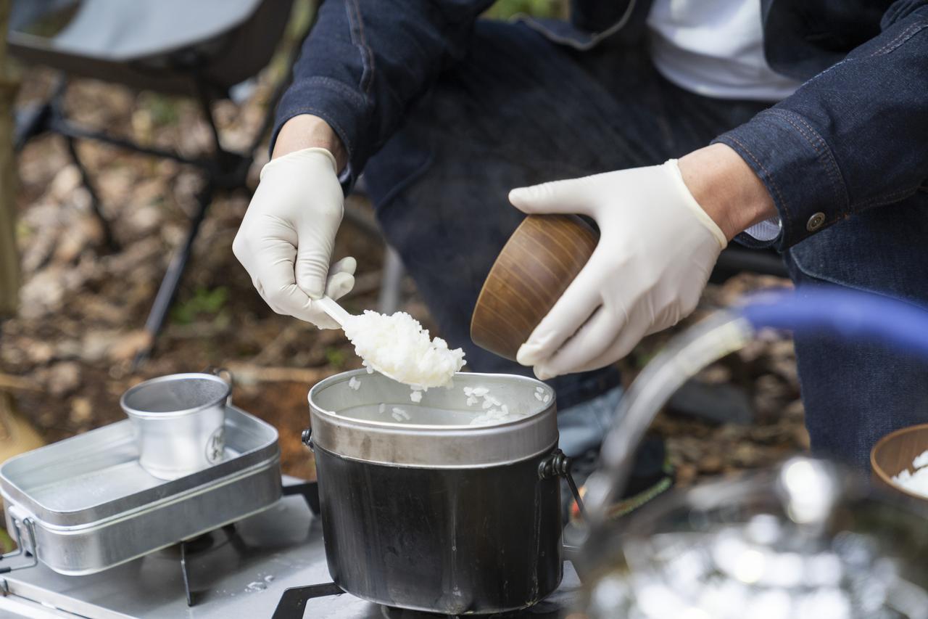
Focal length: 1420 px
What's the camera's distance to the brown lacquered bowl at (530, 280)? 93.3 cm or so.
Using depth, how far is the denim cuff at (792, 173) from the rice scoop at (403, 348)? Looks like 28.6 cm.
width check, the black camping pot at (439, 490) vs 20 cm: is it wider
(Y/N) N
Can you estimate how wide the denim cuff at (792, 173) actually is? I'd estimate 8.8 cm.
Give me the depth of the rice scoop at (403, 348). I'd say 94.4 cm.
